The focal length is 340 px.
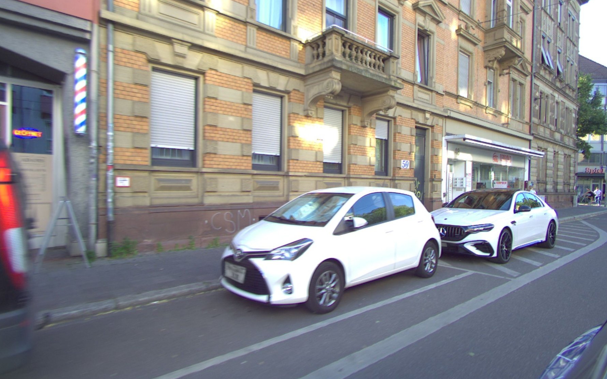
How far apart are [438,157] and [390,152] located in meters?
3.02

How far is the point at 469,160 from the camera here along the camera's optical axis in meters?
16.0

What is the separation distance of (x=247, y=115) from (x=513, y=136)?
17269 millimetres

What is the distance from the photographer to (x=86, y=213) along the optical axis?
627cm

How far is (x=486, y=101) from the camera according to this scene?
674 inches

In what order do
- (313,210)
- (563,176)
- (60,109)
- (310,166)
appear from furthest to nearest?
(563,176), (310,166), (60,109), (313,210)

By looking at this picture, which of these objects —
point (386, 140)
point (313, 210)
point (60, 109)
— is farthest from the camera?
point (386, 140)

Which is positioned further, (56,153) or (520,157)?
(520,157)

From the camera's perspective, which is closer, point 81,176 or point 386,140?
point 81,176

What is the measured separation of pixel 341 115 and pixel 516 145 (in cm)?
1148

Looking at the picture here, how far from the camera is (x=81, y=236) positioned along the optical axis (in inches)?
216

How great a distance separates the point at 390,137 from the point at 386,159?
2.61ft

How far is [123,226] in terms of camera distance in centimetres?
647

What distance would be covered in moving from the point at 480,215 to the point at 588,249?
357 centimetres

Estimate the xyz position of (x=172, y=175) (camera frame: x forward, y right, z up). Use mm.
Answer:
(7362, -2869, 295)

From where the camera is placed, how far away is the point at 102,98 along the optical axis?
20.6 ft

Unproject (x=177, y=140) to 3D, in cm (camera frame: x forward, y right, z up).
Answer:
(748, -282, 106)

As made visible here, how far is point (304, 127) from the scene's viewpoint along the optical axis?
31.2 ft

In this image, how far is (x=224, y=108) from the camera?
7.90 meters

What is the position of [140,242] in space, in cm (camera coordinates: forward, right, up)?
(667, -325, -100)

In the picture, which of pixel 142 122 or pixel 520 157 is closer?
pixel 142 122

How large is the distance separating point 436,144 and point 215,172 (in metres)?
9.96

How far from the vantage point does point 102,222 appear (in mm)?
6239
